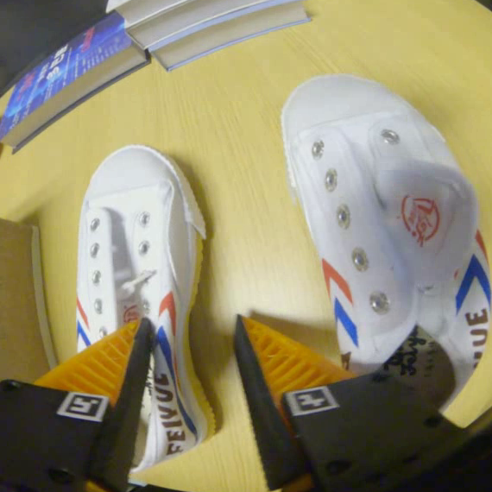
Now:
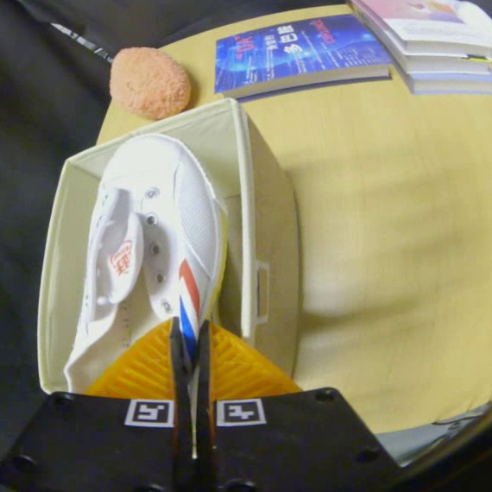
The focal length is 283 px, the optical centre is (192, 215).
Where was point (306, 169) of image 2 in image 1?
[50, 207]
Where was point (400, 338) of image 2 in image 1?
hidden
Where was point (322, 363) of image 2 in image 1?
hidden
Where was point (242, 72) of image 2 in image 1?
[12, 116]
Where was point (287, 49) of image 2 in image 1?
[48, 75]
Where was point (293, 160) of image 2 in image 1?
[41, 200]
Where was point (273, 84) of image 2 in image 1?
[31, 121]
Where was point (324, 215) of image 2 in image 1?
[61, 258]
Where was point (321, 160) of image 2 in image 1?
[60, 193]
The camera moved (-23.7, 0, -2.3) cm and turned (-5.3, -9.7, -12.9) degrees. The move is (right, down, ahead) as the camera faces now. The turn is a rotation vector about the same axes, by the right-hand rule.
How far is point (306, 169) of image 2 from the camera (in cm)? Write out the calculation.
In image 1: (50, 207)
Lens distortion: too large to triangulate
Estimated depth ≈ 32.3 cm
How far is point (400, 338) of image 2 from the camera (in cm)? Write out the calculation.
In image 1: hidden, so can't triangulate
Estimated depth ≈ 20.6 cm
